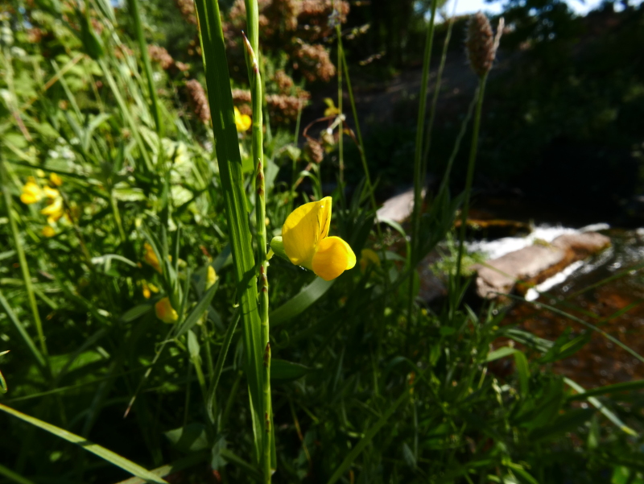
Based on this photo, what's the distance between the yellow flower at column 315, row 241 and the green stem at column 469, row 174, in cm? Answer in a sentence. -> The 3D distance between the yellow flower at column 315, row 241 and the green stem at column 469, row 174 comes to 11.9 centimetres.
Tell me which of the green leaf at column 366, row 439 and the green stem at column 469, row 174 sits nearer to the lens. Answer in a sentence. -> Depth-wise, of the green leaf at column 366, row 439 and the green stem at column 469, row 174, the nearer is the green leaf.
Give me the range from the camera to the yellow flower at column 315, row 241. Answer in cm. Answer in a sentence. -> Looking through the camera, the yellow flower at column 315, row 241 is about 11.3 centimetres away.
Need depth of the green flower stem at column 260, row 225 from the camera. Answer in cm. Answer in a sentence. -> From where the picture was taken, the green flower stem at column 260, row 225 is about 10.5 centimetres away.
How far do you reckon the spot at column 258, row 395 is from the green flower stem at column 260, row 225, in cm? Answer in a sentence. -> The green flower stem at column 260, row 225 lies at a distance from the spot at column 258, row 395 of about 4.6 centimetres.
